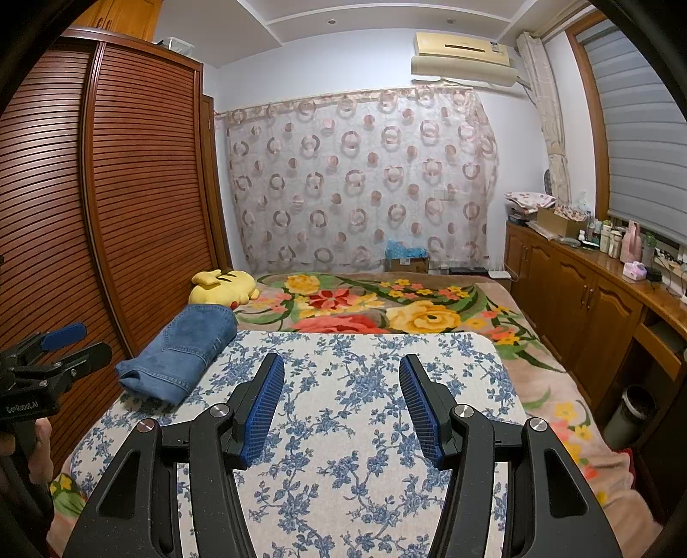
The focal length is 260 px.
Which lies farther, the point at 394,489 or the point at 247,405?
the point at 394,489

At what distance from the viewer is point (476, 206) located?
1854mm

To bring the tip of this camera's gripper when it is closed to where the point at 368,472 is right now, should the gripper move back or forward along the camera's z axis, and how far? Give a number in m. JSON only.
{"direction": "forward", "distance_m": 0.116}

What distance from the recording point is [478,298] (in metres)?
1.185

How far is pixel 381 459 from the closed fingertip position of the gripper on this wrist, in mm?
203

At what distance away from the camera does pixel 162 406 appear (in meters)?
0.336

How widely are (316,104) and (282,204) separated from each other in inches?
35.13

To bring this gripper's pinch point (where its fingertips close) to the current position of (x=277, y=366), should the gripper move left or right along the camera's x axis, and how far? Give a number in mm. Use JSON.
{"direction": "left", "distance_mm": 28}

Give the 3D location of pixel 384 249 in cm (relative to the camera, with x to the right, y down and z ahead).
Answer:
(36.2, -37.2, 213.7)

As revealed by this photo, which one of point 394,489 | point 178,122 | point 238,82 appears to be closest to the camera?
point 394,489

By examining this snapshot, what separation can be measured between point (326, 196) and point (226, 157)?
98.5 cm

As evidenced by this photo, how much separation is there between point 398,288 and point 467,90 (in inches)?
68.64

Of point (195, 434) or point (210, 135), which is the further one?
point (210, 135)

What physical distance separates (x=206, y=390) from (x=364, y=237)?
1896 millimetres

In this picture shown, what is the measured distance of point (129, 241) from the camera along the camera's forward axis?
0.748 meters

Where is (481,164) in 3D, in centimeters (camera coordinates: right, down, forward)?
(110.9, -103.1, 171.4)

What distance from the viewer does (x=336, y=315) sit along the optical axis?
1.137 meters

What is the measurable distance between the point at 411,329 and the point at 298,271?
150.6 cm

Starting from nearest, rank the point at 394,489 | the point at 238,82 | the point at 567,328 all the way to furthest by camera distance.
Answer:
1. the point at 394,489
2. the point at 567,328
3. the point at 238,82

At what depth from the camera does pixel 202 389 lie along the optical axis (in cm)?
38.0

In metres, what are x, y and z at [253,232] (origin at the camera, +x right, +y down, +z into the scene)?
(-0.760, -0.552, 2.215)

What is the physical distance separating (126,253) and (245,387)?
101.0 cm

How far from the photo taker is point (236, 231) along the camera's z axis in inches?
88.05

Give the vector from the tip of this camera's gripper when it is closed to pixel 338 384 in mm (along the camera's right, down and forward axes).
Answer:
(-5, 97, 256)

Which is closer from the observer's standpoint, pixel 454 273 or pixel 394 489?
pixel 394 489

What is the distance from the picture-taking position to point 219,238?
1.385m

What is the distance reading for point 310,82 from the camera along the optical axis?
163.2 centimetres
